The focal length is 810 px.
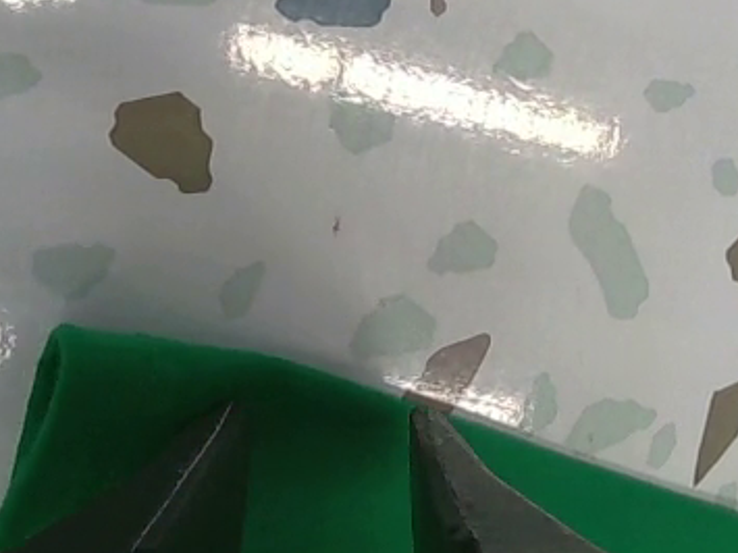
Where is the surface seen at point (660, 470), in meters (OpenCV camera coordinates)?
(0.069, 0.046, 0.189)

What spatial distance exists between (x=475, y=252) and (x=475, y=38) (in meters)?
0.041

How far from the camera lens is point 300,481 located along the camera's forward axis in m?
0.163

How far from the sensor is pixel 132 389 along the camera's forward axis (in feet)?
0.480

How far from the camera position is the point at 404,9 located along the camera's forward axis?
0.145m

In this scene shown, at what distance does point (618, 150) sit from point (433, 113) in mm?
41

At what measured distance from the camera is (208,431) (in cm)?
12.5

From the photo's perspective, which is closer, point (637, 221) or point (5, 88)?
point (5, 88)

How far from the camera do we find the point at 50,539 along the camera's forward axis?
8.5 cm

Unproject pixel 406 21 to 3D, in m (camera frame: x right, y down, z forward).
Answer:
(0.007, -0.046, 0.146)

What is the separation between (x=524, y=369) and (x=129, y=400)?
0.264 feet

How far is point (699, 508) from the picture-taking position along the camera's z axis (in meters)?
0.196

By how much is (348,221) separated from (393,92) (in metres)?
0.025

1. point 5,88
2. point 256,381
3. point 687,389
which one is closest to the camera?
point 5,88

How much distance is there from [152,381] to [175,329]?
0.034 feet

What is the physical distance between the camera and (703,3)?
0.528 ft

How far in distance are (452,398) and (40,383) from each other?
8.0cm

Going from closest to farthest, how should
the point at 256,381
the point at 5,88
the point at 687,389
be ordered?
1. the point at 5,88
2. the point at 256,381
3. the point at 687,389

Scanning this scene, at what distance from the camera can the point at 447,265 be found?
0.526 ft

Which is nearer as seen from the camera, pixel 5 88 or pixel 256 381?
pixel 5 88

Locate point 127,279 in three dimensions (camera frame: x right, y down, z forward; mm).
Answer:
(-43, 1, 144)

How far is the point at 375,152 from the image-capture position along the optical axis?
0.150 metres
